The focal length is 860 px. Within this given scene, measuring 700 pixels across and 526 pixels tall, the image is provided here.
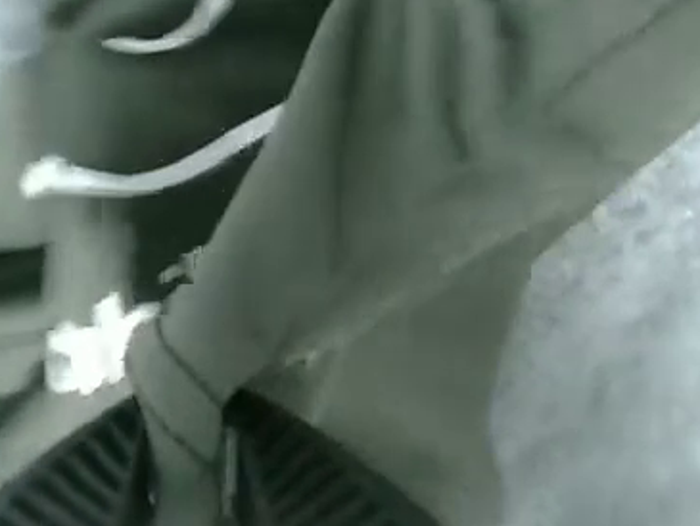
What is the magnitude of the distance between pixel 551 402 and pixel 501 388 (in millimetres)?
14

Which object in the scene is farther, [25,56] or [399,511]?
[25,56]

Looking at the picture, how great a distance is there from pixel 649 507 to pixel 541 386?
4.5cm

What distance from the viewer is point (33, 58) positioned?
0.168 metres

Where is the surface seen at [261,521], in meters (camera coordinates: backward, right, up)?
(-0.103, -0.011, -0.031)

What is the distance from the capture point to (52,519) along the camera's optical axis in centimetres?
9.8

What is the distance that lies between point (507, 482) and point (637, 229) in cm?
6.9

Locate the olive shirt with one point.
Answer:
[505, 81]

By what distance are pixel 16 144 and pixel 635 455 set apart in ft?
0.523

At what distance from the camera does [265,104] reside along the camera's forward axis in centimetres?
14.9

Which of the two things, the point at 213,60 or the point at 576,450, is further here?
the point at 576,450

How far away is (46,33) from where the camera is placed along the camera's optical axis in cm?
16.6

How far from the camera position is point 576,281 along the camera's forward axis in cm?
19.9

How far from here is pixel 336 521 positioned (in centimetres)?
10.2

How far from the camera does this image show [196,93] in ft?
0.480

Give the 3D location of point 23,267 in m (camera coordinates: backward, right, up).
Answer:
(-0.161, -0.063, -0.001)

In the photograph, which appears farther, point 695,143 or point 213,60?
point 695,143

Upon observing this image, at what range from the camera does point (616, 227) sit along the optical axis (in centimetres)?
19.5
